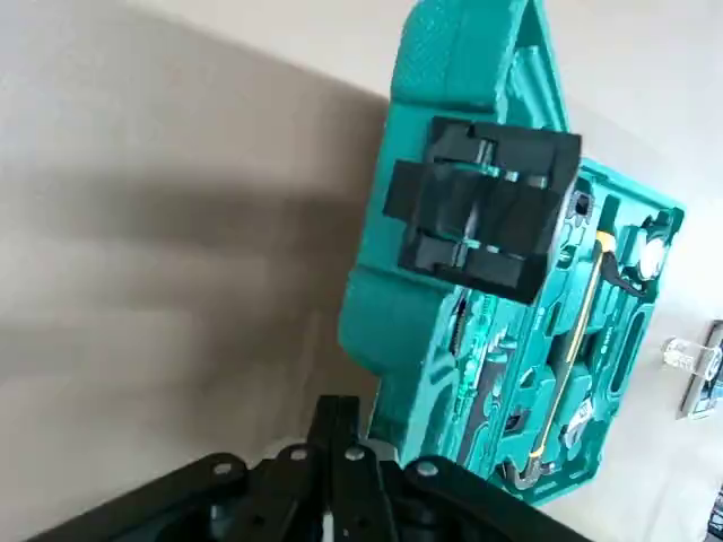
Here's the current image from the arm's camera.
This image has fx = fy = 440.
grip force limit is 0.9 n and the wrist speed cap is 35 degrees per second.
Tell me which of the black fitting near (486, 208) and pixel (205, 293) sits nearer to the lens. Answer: The black fitting near (486, 208)
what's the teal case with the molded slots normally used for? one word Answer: storage
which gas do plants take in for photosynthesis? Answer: carbon dioxide
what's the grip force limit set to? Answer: 0.9 n
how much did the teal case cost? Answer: i can't tell the price from a photo.
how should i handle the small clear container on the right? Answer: grip it gently around its sides so it doesn't crack or slip.
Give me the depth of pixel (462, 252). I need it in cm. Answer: Approximately 12.3 cm
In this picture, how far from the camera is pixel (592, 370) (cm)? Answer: Approximately 47.1 cm
